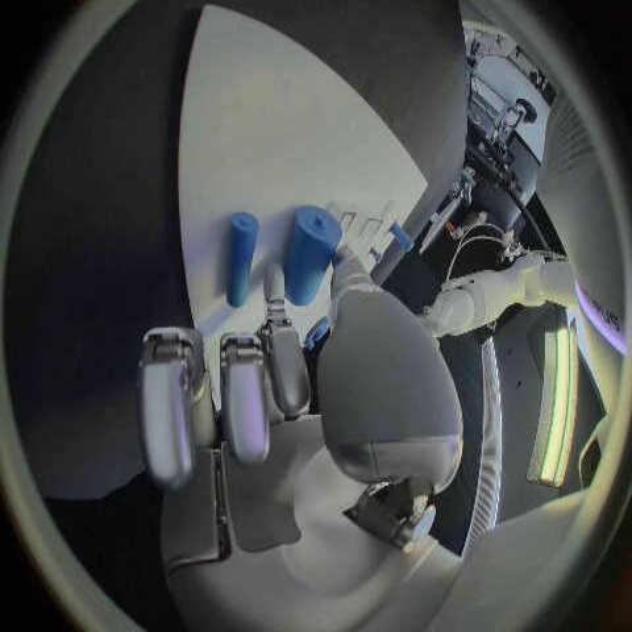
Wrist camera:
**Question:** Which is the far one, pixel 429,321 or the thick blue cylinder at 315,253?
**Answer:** pixel 429,321

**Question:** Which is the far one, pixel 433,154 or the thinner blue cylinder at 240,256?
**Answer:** pixel 433,154

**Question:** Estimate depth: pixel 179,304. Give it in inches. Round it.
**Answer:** approx. 4 inches

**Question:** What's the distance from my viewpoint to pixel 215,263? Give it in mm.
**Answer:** approx. 97 millimeters

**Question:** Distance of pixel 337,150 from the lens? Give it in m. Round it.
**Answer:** approx. 0.10 meters

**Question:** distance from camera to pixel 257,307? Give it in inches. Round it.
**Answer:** approx. 6 inches

